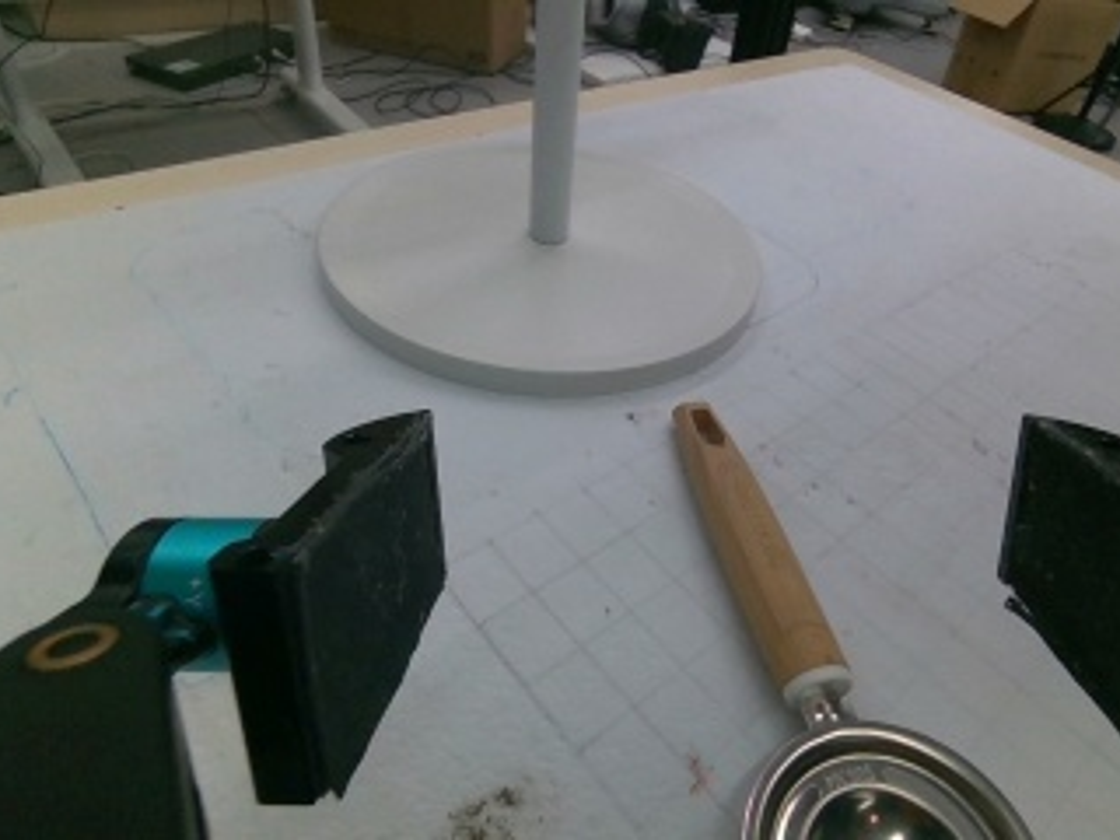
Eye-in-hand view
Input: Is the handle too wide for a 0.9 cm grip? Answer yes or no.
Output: yes
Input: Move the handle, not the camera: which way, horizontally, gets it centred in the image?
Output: left
